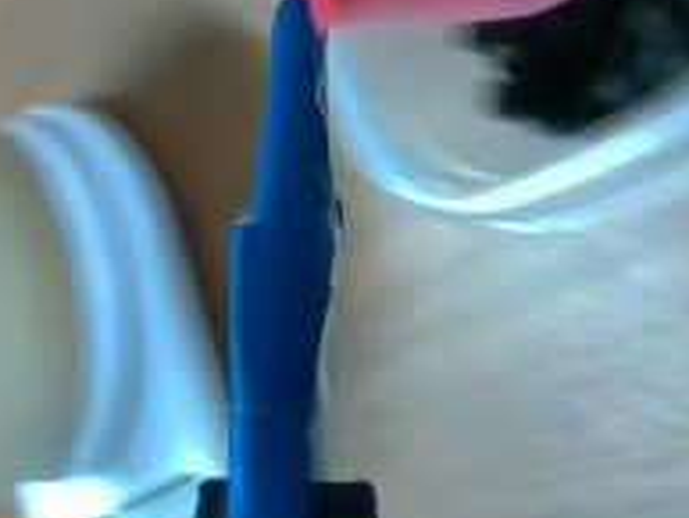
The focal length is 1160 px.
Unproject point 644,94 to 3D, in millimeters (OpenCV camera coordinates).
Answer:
(55, -31, 215)

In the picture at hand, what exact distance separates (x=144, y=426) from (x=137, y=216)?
0.242 ft

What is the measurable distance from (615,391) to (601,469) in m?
0.021

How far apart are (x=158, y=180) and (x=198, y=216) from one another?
0.021 metres

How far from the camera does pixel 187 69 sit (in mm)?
403

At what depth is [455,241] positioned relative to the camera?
1.025 feet

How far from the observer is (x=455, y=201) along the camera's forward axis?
0.206 metres

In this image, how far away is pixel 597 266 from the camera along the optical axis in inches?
10.93

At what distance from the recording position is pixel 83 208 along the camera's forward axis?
0.398 m

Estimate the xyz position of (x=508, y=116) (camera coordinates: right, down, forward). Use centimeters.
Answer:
(3.2, -2.9, 23.0)

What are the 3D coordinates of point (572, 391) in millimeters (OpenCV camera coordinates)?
(55, 32, 289)

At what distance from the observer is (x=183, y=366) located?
390 millimetres

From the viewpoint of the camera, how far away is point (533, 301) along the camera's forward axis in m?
0.294

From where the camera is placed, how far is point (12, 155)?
39.8 centimetres

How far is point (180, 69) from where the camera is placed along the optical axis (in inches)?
15.95
